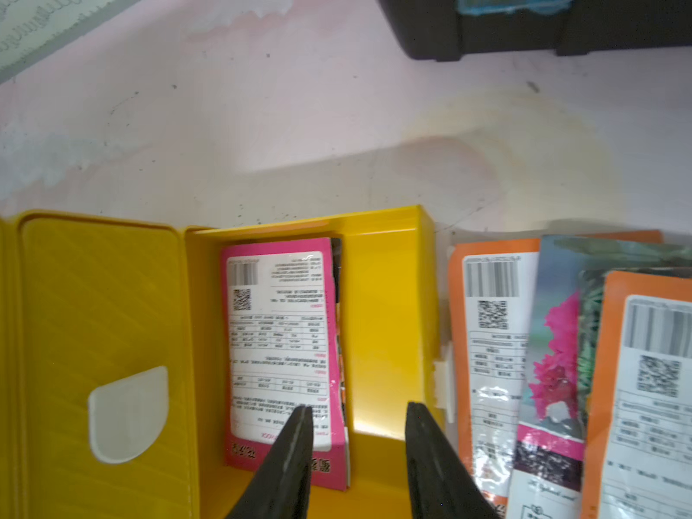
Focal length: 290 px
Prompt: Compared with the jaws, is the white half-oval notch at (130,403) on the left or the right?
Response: left

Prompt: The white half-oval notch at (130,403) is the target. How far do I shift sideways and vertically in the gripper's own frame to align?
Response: 4.4 inches left, then 1.5 inches down

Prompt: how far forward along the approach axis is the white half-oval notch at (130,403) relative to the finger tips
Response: about 1.4 inches

